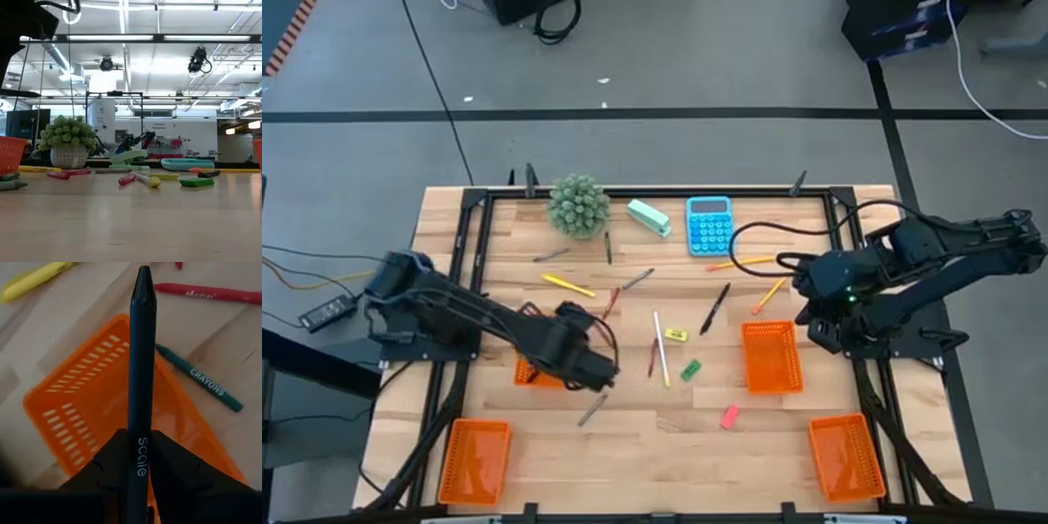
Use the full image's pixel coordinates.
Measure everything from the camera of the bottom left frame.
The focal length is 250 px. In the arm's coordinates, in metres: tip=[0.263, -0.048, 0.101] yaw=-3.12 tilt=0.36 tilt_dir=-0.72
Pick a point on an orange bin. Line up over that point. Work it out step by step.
Orange bin: pixel (83, 413)
Going straight down, the gripper lands at: (165, 408)
Gap right in the image ~ -0.080 m
Gap up in the image ~ -0.008 m
Image right, in the arm's axes = (cos(yaw), sin(yaw)) = (cos(-3.12), sin(-3.12)) = (-1.000, -0.022)
Image up, in the arm's axes = (-sin(yaw), cos(yaw)) = (0.022, -1.000)
Move = gap right * image right + gap up * image up = -0.080 * (-1.000, -0.022) + (-0.008) * (0.022, -1.000) = (0.080, 0.010) m
Goal = tip + move = (0.263, -0.048) + (0.080, 0.010) = (0.343, -0.038) m
Distance to move = sqrt(0.080**2 + 0.010**2) = 0.081 m
Lined up already (within 0.02 m)? 0.081 >= 0.02, so no
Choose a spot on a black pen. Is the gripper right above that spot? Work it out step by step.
Black pen: pixel (141, 353)
Going straight down, the gripper lands at: (165, 408)
Gap right in the image ~ 0.003 m
Gap up in the image ~ 0.038 m
Image right, in the arm's axes = (cos(yaw), sin(yaw)) = (cos(-3.12), sin(-3.12)) = (-1.000, -0.022)
Image up, in the arm's axes = (-sin(yaw), cos(yaw)) = (0.022, -1.000)
Move = gap right * image right + gap up * image up = 0.003 * (-1.000, -0.022) + 0.038 * (0.022, -1.000) = (-0.002, -0.038) m
Goal = tip + move = (0.263, -0.048) + (-0.002, -0.038) = (0.261, -0.086) m
Distance to move = sqrt((-0.002)**2 + (-0.038)**2) = 0.038 m
Lined up (within 0.02 m)? 0.038 >= 0.02, so no
